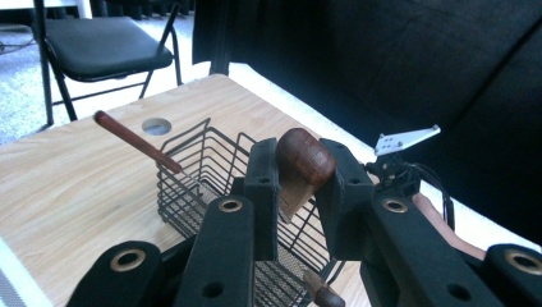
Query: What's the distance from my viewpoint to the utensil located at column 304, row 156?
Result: about 0.086 meters
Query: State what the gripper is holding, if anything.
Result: The gripper is holding an object with a rounded, dark brown wooden handle.
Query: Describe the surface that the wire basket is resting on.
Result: It is resting on a tabletop with a light wood-grain finish.
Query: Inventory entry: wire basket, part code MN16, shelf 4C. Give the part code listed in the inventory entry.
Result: MN16
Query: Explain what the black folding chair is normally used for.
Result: It is normally used for sitting on and can be folded away for storage.
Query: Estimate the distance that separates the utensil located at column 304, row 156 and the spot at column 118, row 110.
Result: about 0.509 meters
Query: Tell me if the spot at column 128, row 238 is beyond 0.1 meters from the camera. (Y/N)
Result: Y
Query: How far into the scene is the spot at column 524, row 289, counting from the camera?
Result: about 0.050 meters
